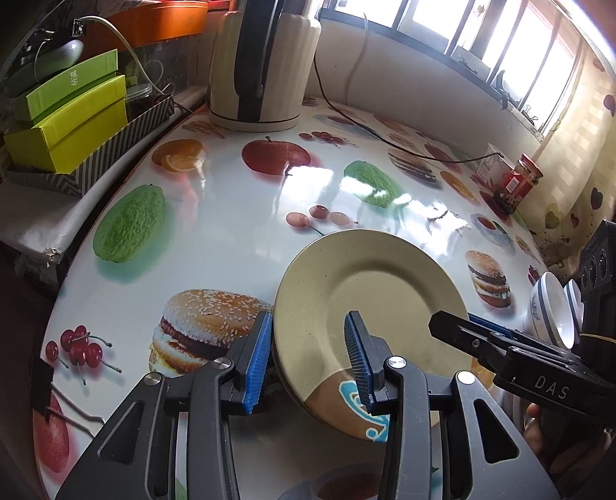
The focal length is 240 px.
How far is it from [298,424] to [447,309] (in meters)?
0.136

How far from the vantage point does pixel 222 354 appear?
0.444 feet

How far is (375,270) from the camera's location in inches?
6.64

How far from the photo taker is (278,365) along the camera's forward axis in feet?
0.366

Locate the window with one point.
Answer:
(511,58)

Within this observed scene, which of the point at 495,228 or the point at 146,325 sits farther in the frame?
the point at 495,228

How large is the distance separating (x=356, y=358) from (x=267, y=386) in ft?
0.238

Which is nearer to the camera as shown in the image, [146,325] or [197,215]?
[146,325]

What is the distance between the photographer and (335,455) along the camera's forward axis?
4.35 inches

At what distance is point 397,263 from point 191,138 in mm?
286

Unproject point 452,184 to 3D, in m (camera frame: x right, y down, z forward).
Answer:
(0.264, -0.132, 0.353)

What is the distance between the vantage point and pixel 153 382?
6.1 centimetres

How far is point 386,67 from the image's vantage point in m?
0.373

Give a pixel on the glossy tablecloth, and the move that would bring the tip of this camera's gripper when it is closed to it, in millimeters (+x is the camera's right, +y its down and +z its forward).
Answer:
(230, 231), offset (-63, -57, 58)

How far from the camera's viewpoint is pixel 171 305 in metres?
0.144

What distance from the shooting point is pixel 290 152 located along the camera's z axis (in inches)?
10.77

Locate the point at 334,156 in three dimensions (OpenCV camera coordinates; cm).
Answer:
(3.7, -13.3, 29.1)

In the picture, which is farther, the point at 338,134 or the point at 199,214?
the point at 338,134

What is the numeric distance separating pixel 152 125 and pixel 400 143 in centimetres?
43.5
